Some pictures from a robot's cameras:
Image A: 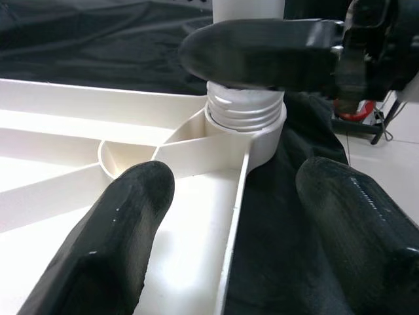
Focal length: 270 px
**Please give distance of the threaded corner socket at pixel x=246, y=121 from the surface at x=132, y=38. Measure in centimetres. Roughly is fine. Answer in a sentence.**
The threaded corner socket at pixel x=246, y=121 and the surface at x=132, y=38 sit about 19 cm from each other.

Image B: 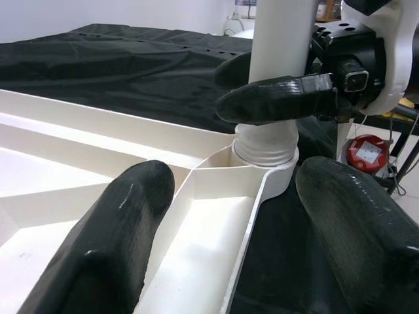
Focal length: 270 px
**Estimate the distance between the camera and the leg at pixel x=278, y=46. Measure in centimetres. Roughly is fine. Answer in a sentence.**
The leg at pixel x=278, y=46 has a depth from the camera of 16 cm.

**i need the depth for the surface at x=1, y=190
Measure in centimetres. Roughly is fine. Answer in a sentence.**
The estimated depth of the surface at x=1, y=190 from the camera is 19 cm.

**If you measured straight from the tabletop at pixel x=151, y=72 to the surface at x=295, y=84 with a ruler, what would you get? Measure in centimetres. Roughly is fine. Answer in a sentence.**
The segment joining the tabletop at pixel x=151, y=72 and the surface at x=295, y=84 has a length of 25 cm.

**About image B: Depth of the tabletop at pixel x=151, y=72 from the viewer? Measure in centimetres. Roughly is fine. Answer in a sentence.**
The z-distance from the camera to the tabletop at pixel x=151, y=72 is 35 cm.

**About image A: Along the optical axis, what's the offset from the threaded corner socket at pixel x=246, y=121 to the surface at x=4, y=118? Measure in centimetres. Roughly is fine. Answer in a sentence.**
Relative to the camera, the surface at x=4, y=118 is deeper than the threaded corner socket at pixel x=246, y=121 by 6 cm.

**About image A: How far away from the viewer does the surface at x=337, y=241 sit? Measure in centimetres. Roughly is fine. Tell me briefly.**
The surface at x=337, y=241 sits 7 cm from the camera.

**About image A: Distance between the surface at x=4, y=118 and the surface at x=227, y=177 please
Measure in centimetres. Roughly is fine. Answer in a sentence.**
The direct distance between the surface at x=4, y=118 and the surface at x=227, y=177 works out to 18 cm.

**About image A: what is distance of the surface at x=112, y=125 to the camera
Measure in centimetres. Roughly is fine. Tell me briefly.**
The camera depth at the surface at x=112, y=125 is 20 cm.

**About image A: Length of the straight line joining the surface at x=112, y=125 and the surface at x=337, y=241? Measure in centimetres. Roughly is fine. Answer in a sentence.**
The actual distance between the surface at x=112, y=125 and the surface at x=337, y=241 is close to 17 cm.

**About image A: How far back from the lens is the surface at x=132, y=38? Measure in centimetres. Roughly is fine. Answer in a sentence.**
Seen from the camera, the surface at x=132, y=38 lies at a depth of 27 cm.

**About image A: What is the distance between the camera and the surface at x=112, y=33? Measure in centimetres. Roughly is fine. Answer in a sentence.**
The distance between the camera and the surface at x=112, y=33 comes out to 28 cm.

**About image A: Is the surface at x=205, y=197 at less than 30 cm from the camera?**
Yep

